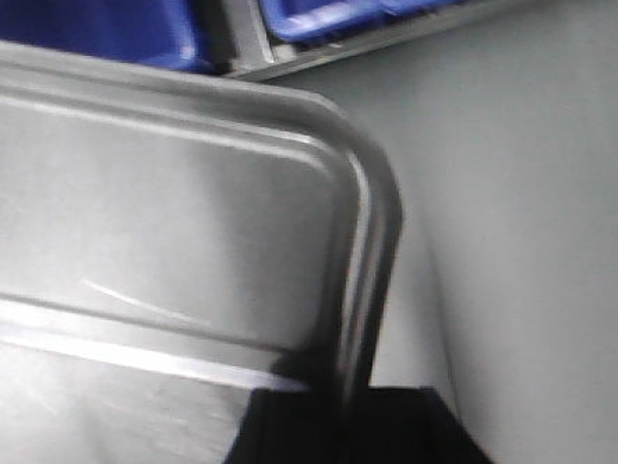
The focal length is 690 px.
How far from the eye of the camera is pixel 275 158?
0.112 m

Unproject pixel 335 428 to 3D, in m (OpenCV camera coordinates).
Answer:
(0.004, 0.028, 0.097)

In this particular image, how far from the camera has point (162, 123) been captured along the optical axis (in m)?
0.115

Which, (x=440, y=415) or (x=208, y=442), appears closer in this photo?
(x=440, y=415)

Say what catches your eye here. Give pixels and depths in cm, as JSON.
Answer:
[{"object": "tray", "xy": [98, 260], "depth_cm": 11.9}]

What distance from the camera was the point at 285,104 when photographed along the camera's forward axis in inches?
4.24

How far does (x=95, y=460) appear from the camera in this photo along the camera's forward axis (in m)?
0.134

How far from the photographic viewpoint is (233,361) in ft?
0.397

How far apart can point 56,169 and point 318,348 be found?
0.054 meters

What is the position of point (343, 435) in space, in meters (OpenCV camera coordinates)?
(0.005, 0.029, 0.098)

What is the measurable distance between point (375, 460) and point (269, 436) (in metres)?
0.015

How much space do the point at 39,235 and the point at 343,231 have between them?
0.052 metres

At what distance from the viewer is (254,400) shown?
104 mm

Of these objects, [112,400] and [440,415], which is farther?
[112,400]

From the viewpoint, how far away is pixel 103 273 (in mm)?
120

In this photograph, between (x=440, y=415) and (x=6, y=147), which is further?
(x=6, y=147)

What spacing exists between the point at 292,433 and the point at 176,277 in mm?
36

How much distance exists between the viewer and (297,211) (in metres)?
0.115
